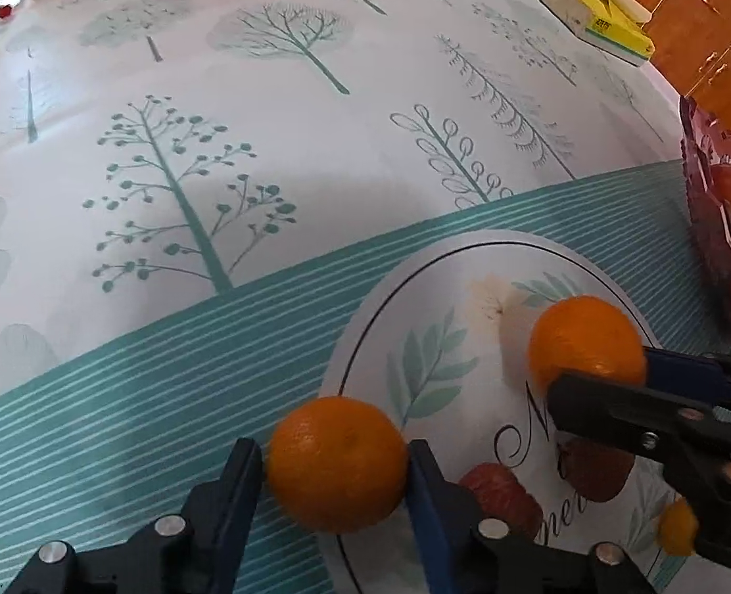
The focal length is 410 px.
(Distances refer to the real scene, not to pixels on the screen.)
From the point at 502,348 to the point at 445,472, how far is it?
5.5 cm

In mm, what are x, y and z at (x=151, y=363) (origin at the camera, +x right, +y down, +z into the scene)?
(-72, 21, 121)

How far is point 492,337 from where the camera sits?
0.511 feet

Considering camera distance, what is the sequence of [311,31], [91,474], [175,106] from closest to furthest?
[91,474], [175,106], [311,31]

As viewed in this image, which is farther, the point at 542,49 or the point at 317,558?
the point at 542,49

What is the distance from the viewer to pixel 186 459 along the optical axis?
0.112m

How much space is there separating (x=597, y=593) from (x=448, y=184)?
17.0 cm

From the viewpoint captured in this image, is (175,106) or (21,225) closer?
(21,225)

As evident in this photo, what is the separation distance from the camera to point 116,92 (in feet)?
0.554

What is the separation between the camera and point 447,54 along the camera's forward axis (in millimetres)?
242

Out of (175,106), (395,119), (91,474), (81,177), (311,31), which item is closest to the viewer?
(91,474)

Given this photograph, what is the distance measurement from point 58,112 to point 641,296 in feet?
1.110

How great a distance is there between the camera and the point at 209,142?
164 millimetres

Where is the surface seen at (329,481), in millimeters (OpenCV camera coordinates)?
(-8, 45, 92)

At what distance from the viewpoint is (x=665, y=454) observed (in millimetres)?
75

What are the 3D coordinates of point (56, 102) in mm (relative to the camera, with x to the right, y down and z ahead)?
(-167, -119, 160)

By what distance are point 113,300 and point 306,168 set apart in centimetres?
9.6

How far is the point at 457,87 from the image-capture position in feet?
0.737

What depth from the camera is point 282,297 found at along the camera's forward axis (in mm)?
142

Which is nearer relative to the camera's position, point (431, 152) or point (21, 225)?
point (21, 225)

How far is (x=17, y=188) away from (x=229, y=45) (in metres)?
0.144

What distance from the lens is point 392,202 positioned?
17.1cm

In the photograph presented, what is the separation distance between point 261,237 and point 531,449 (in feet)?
0.436
